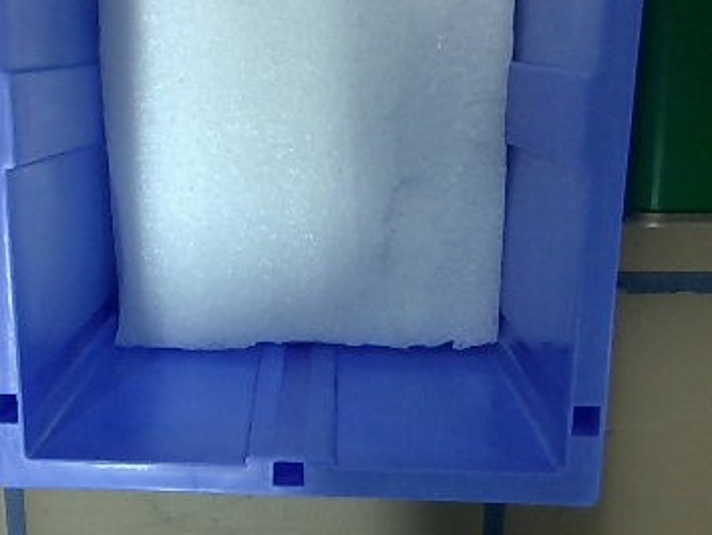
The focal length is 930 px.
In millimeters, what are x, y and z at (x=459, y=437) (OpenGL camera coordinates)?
(36, -61, -338)

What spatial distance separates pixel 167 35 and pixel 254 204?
78mm

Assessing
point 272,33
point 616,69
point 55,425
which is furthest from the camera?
point 272,33

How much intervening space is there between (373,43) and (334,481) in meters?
0.18

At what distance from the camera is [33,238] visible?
12.20 inches

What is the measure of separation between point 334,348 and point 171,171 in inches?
4.14

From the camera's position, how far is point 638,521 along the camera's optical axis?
1.541 feet

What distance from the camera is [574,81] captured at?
0.997 ft

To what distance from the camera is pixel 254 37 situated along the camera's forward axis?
379 millimetres

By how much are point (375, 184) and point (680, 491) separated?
0.713 ft

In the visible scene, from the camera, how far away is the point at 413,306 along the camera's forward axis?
1.337ft

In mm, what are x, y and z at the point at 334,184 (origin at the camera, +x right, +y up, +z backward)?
(-9, 35, -394)

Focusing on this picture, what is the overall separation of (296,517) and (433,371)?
12.1 cm

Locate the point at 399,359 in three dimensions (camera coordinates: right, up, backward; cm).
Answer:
(1.8, -4.0, -40.7)

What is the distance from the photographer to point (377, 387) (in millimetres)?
378

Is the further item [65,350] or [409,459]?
[65,350]

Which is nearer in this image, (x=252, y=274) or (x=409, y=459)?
(x=409, y=459)

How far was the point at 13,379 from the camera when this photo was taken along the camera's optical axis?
0.30 meters

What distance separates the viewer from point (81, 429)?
1.082 feet

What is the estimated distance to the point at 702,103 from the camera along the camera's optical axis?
35.4 cm

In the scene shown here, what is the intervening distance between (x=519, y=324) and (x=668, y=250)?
0.333 ft

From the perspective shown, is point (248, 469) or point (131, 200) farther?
point (131, 200)

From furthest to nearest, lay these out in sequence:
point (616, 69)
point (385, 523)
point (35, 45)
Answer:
point (385, 523)
point (35, 45)
point (616, 69)
